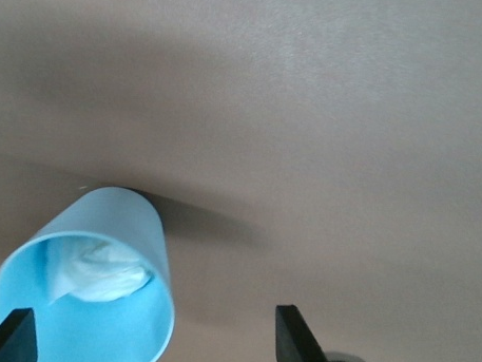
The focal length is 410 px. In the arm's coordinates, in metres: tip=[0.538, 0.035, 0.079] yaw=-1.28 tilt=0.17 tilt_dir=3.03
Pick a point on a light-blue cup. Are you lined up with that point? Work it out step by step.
Light-blue cup: at (95, 345)
Going straight down, the gripper lands at: (165, 266)
Gap right in the picture ≈ -0.034 m
Gap up in the picture ≈ -0.036 m
Picture right, in the arm's axes = (cos(yaw), sin(yaw)) = (cos(-1.28), sin(-1.28)) = (0.287, -0.958)
Picture up, in the arm's axes = (-sin(yaw), cos(yaw)) = (0.958, 0.287)
Move = gap right × picture right + gap up × picture up = -0.034 × (0.287, -0.958) + (-0.036) × (0.958, 0.287) = (-0.044, 0.022) m
Target = tip + move = (0.538, 0.035) + (-0.044, 0.022) = (0.494, 0.057) m
Distance to move = √((-0.044)² + 0.022²) = 0.049 m
Lined up (within 0.02 m)? 0.049 ≥ 0.02, so no
